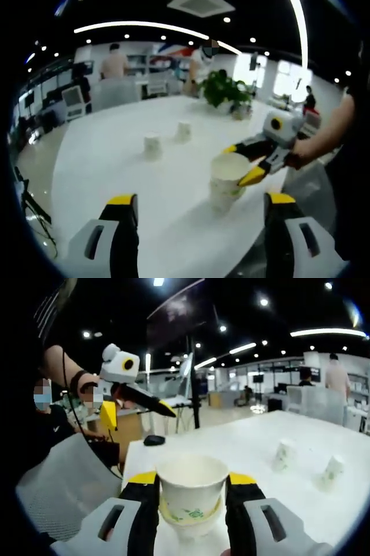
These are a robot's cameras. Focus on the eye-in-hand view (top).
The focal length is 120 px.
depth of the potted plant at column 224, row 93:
74.3 centimetres
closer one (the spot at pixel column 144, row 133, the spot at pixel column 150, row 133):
the spot at pixel column 150, row 133
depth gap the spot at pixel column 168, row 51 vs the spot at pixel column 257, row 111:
309.0 centimetres
